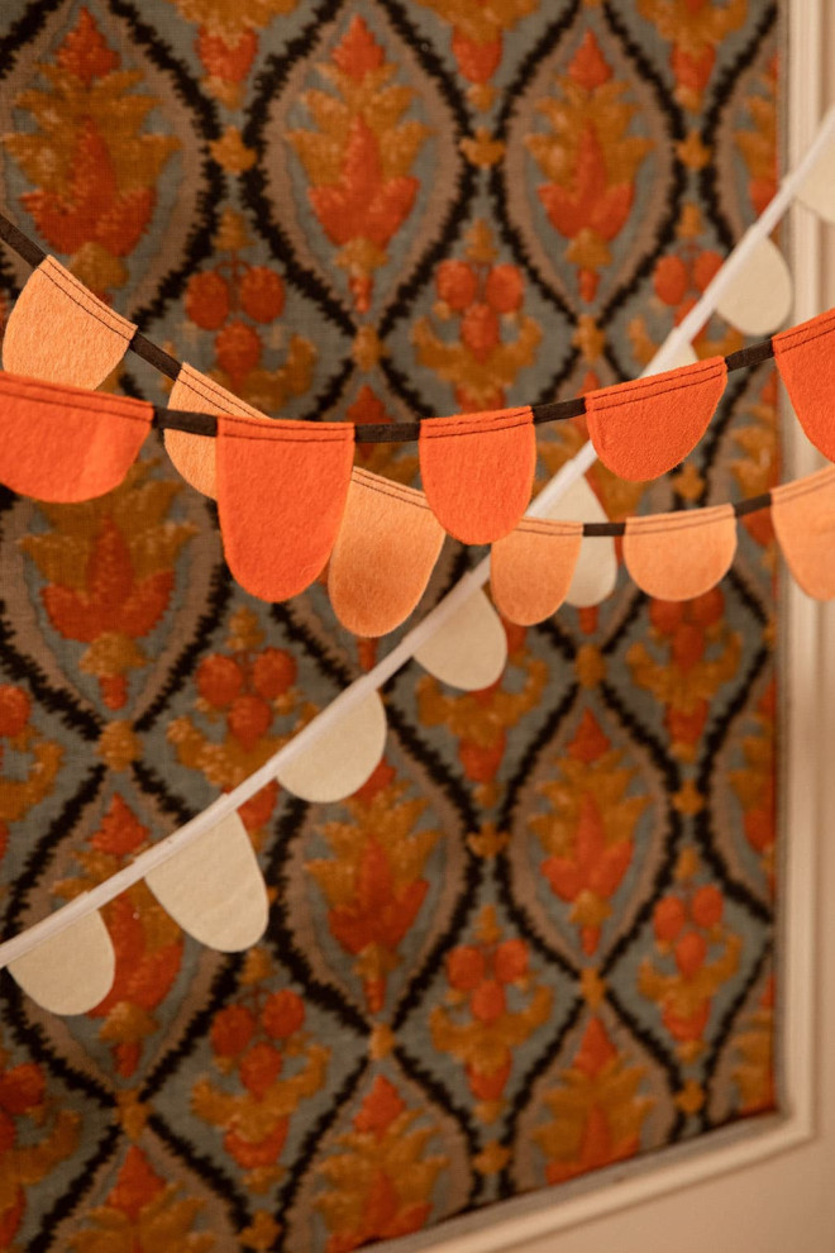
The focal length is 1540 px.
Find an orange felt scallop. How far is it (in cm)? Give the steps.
Pixel: (281, 499)
Edge pixels: (270, 600), (290, 422)
Size in pixels = √((290 - 270)² + (600 - 422)²) = 179 px
Actual size ≈ 9.3 cm
Depth = focal length × actual size / size in pixels = 1540 × 9.3 / 179 = 80.0 cm
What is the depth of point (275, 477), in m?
0.796
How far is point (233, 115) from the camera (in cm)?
114.9
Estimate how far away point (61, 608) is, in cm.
113.2
